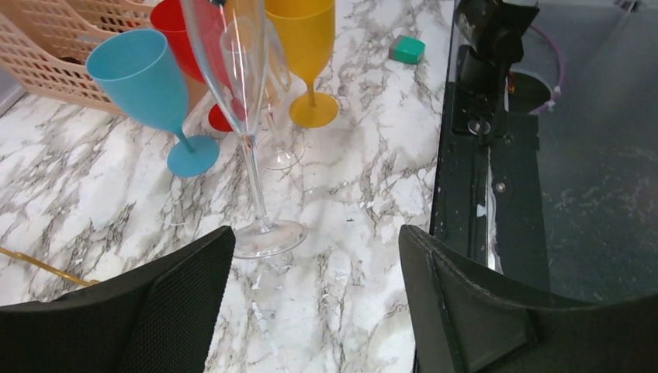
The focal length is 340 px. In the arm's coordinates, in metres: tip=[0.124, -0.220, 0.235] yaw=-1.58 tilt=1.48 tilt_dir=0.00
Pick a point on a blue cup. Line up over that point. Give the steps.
Blue cup: pixel (131, 57)
Going straight down, the gripper lands at: (341, 339)
Gap right in the image ~ -0.225 m
Gap up in the image ~ 0.270 m
Image right, in the arm's axes = (cos(yaw), sin(yaw)) = (cos(-1.58), sin(-1.58)) = (-0.009, -1.000)
Image up, in the arm's axes = (-sin(yaw), cos(yaw)) = (1.000, -0.009)
Move = gap right * image right + gap up * image up = -0.225 * (-0.009, -1.000) + 0.270 * (1.000, -0.009) = (0.272, 0.223) m
New position = tip + move = (0.124, -0.220) + (0.272, 0.223) = (0.396, 0.003) m
Length of the move = sqrt(0.272**2 + 0.223**2) = 0.352 m
Lined up before moving (within 0.02 m)? 0.352 >= 0.02, so no
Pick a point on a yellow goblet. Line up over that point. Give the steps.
Yellow goblet: pixel (303, 19)
Going straight down, the gripper lands at: (341, 339)
Gap right in the image ~ -0.026 m
Gap up in the image ~ 0.281 m
Image right, in the arm's axes = (cos(yaw), sin(yaw)) = (cos(-1.58), sin(-1.58)) = (-0.009, -1.000)
Image up, in the arm's axes = (-sin(yaw), cos(yaw)) = (1.000, -0.009)
Move = gap right * image right + gap up * image up = -0.026 * (-0.009, -1.000) + 0.281 * (1.000, -0.009) = (0.281, 0.023) m
New position = tip + move = (0.124, -0.220) + (0.281, 0.023) = (0.405, -0.197) m
Length of the move = sqrt(0.281**2 + 0.023**2) = 0.282 m
Lined up before moving (within 0.02 m)? 0.282 >= 0.02, so no
